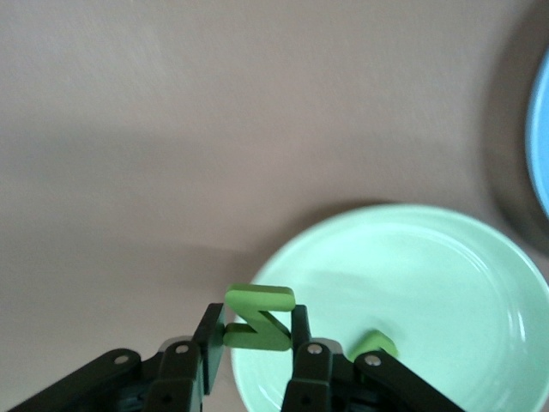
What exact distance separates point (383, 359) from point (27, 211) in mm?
237

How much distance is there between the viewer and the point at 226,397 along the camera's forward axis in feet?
0.814

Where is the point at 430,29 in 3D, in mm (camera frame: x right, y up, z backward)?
(86, 101, -185)

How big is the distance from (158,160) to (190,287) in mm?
88

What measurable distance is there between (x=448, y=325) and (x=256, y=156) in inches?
6.60

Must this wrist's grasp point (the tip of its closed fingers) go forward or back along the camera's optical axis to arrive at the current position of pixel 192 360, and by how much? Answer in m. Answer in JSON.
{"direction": "back", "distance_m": 0.053}

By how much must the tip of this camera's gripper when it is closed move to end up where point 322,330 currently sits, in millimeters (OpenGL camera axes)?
(41, -19, -59)

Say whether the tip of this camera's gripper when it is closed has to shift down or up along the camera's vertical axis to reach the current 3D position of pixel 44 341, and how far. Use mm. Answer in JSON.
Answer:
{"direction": "down", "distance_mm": 35}

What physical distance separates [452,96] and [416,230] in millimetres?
81

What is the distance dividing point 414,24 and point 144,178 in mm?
184

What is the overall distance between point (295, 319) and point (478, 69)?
0.172 m

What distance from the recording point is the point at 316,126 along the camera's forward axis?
7.86 inches

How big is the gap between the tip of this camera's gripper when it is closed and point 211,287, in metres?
0.072

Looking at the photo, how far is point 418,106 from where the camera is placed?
194 mm

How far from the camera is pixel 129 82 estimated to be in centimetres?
19.9

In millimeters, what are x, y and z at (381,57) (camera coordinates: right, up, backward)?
(60, 87, -189)

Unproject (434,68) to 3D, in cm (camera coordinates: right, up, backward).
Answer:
(9.0, 8.1, -18.9)

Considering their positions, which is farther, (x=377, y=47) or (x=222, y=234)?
(x=222, y=234)

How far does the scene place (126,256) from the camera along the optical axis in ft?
0.738

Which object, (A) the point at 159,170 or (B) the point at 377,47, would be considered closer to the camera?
(B) the point at 377,47

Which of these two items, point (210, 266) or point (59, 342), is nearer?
point (210, 266)

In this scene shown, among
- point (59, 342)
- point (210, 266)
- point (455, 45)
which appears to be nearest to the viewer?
point (455, 45)

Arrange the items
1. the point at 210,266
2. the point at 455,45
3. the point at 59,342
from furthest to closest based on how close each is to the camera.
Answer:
1. the point at 59,342
2. the point at 210,266
3. the point at 455,45

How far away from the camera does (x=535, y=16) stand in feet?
0.595

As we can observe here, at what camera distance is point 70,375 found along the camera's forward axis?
101 mm

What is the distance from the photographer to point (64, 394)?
9.3 cm

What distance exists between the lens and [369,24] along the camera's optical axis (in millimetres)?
186
